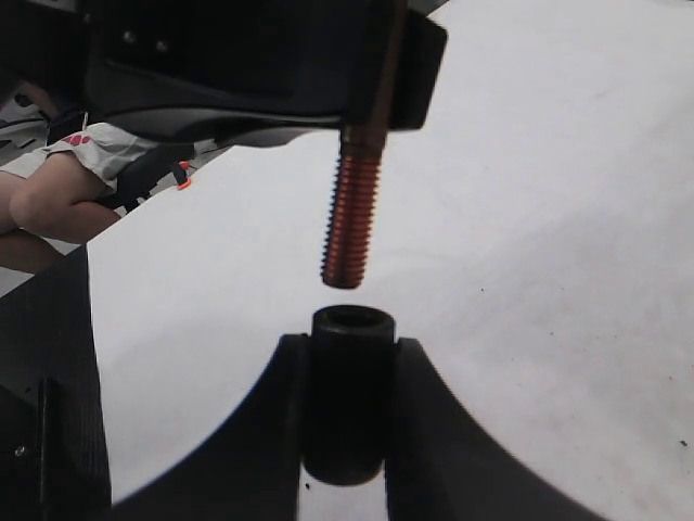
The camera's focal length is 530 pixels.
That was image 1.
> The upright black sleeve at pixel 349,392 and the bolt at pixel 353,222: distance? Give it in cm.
3.4
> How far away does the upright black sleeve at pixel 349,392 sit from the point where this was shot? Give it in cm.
10.6
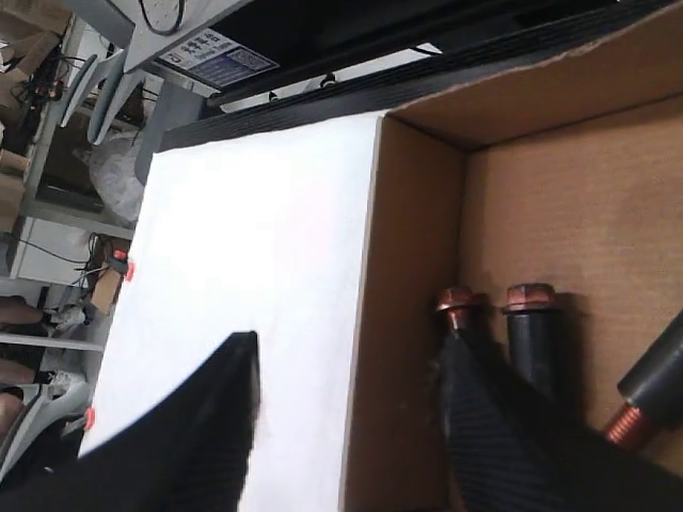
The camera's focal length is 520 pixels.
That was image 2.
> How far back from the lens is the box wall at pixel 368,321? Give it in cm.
19.3
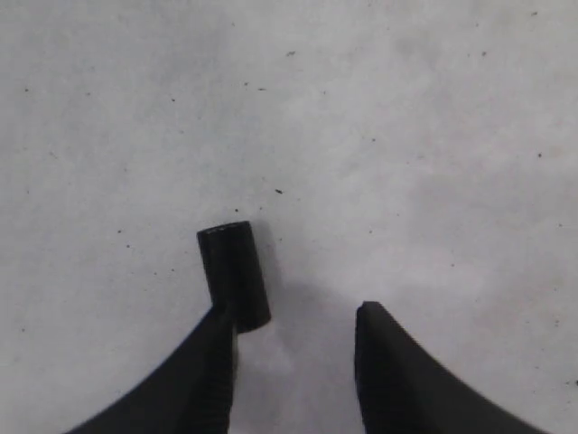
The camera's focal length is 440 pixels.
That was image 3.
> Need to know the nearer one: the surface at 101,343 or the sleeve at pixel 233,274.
sleeve at pixel 233,274
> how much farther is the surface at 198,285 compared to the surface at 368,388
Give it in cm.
5.7
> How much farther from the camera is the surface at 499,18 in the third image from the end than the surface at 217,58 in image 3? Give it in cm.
43.3
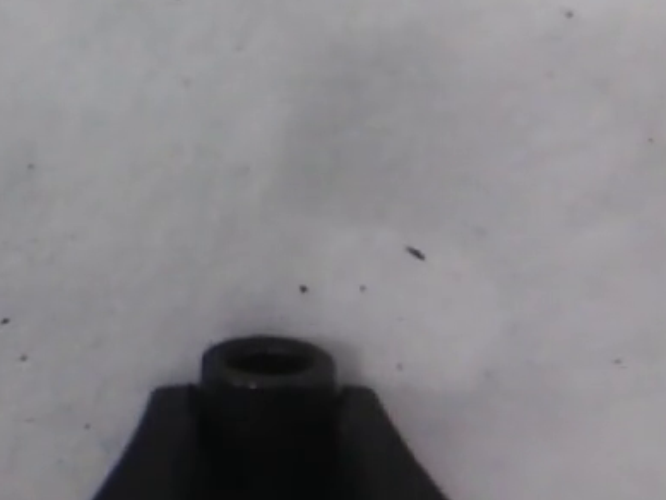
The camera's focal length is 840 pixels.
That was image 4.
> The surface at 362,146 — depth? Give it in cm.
11.4
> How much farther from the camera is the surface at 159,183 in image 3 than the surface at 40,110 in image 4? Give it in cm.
4.8
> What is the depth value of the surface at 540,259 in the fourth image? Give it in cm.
12.1
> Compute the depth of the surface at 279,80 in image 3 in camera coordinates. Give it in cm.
15.0
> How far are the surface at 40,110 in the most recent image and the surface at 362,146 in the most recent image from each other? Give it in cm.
4.3
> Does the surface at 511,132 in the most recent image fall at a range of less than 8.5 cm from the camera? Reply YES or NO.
NO
